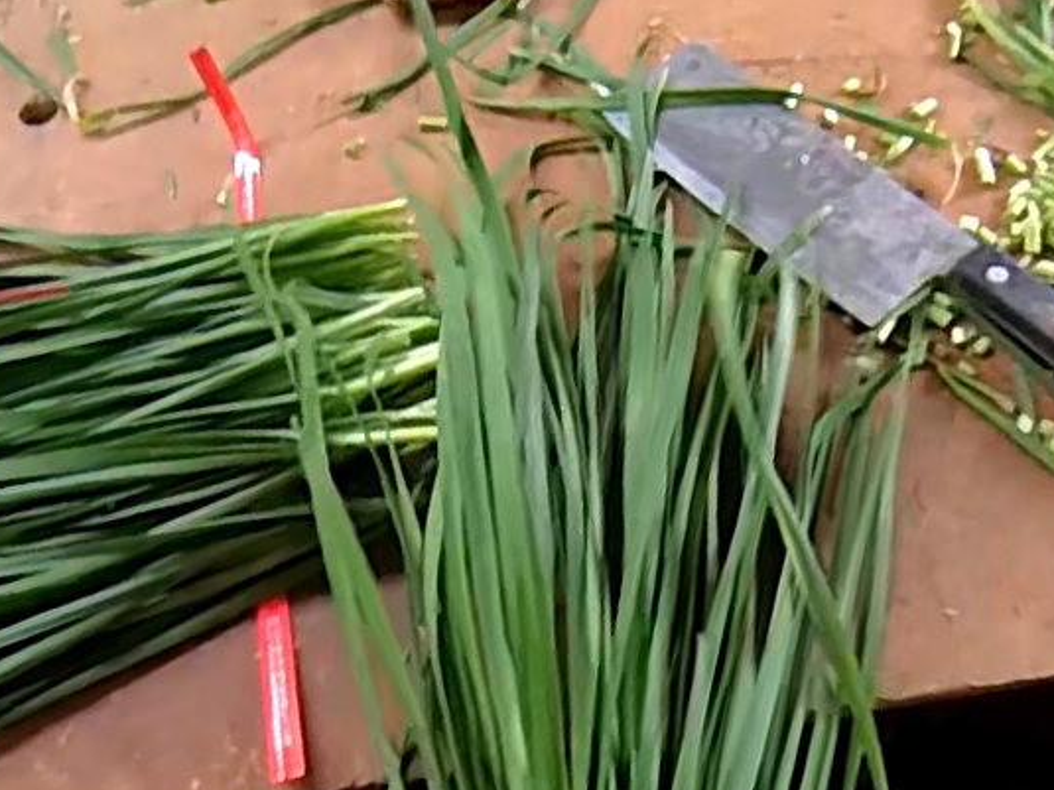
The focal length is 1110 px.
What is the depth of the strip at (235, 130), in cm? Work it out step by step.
Edge pixels: (204, 45), (253, 222)
Actual size ≈ 8.9 cm
Size in pixels = √((253 − 204)² + (222 − 45)²) = 184 px
Distance from the camera = focal length × actual size ÷ size in pixels = 1110 × 8.9 ÷ 184 = 53.7 cm
